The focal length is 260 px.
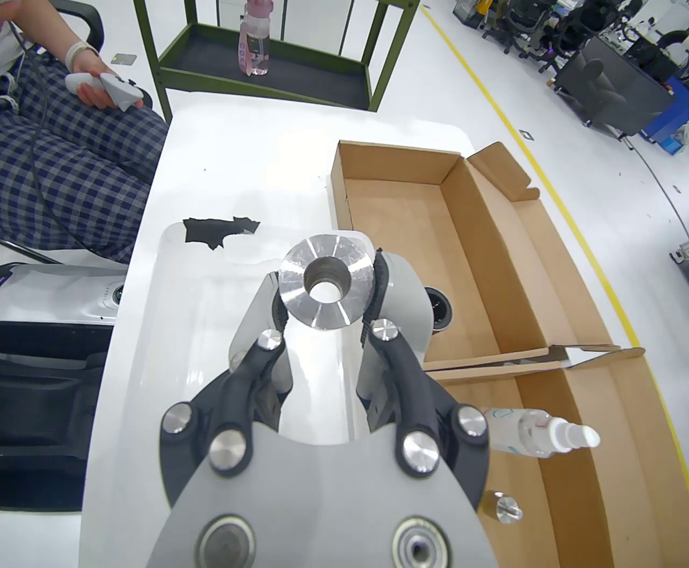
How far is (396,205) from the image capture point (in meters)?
0.42

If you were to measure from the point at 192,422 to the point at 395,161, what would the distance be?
1.401 feet

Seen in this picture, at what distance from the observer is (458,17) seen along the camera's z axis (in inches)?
119.71

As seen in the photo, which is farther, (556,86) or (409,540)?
(556,86)

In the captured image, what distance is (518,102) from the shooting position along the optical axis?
7.290 ft

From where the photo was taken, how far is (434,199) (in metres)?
0.44

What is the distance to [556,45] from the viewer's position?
106.85 inches

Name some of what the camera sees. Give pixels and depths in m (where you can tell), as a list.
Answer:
- small metal nut [500,508]: 0.217 m
- open brown cardboard box [409,226]: 0.405 m
- dark cylindrical sleeve [438,309]
- round bore [325,288]
- white table [258,140]: 0.437 m
- clear plastic tray [177,302]

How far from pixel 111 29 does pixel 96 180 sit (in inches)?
82.72

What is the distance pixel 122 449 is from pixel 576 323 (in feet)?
2.09

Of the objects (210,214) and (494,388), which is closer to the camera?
(494,388)

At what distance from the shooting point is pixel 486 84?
2230 millimetres

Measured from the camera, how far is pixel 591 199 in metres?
1.75

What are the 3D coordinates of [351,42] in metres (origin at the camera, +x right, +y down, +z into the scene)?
(0.151, -1.891, 2.010)

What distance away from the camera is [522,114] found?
210.9 cm

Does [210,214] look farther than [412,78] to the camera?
No

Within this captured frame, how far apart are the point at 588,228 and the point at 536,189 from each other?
5.469 ft

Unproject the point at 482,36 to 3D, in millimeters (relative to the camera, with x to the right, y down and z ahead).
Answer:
(1869, -2952, 2942)
